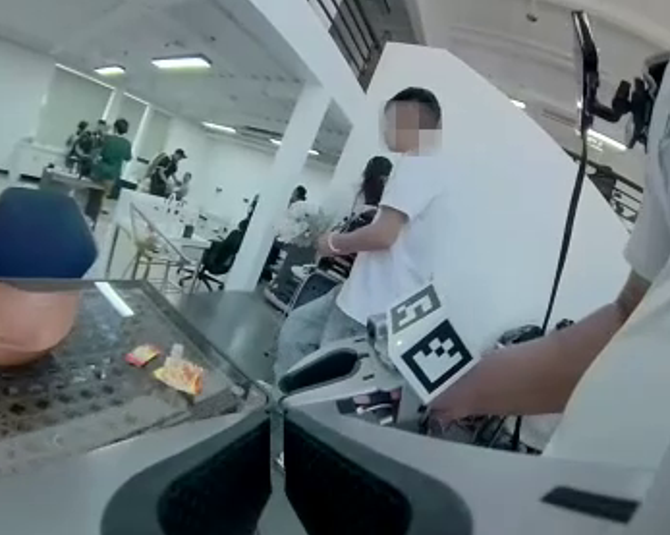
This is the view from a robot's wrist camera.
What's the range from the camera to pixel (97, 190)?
3043 mm.
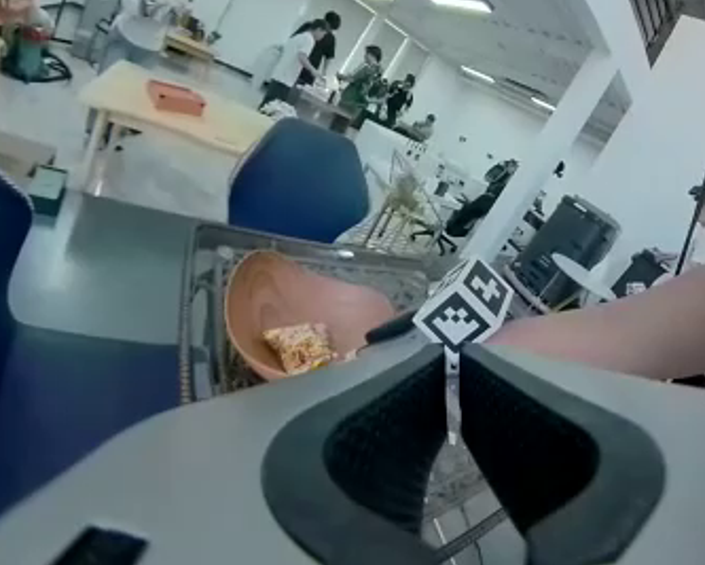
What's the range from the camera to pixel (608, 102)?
2493 mm.
